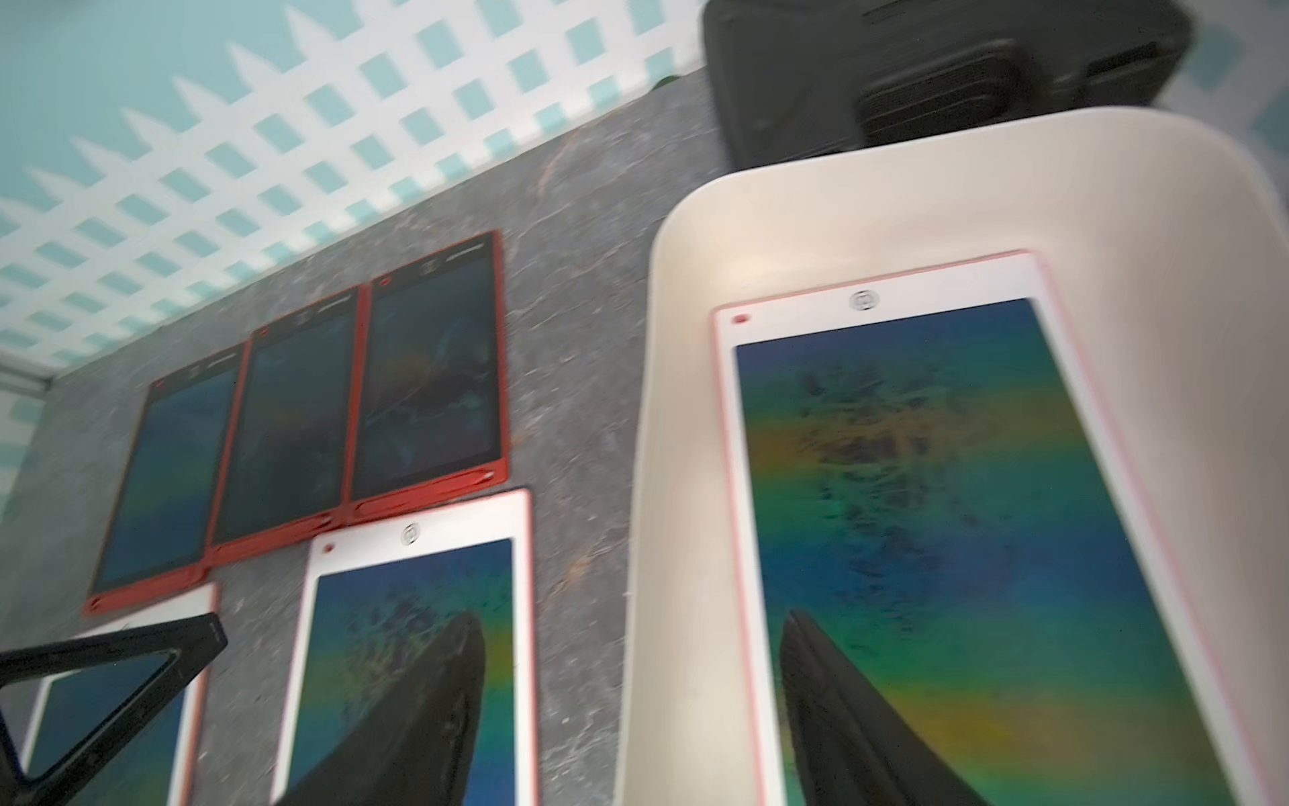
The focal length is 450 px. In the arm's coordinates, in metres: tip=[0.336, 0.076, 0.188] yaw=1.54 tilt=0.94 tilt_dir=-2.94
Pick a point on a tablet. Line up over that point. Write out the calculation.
Tablet: pixel (955, 566)
Spot straight below the gripper: (733, 632)
Error right in the picture ≈ 0.112 m
Error up in the picture ≈ 0.028 m
Picture right, in the arm's axes = (cos(yaw), sin(yaw)) = (cos(1.54), sin(1.54)) = (0.031, 1.000)
Picture up, in the arm's axes = (-sin(yaw), cos(yaw)) = (-1.000, 0.031)
Move = error right × picture right + error up × picture up = 0.112 × (0.031, 1.000) + 0.028 × (-1.000, 0.031) = (-0.025, 0.113) m
Target = tip + move = (0.336, 0.076) + (-0.025, 0.113) = (0.311, 0.189) m
Distance to move = √((-0.025)² + 0.113²) = 0.116 m
Lined up to begin with (within 0.02 m)? 0.116 ≥ 0.02, so no
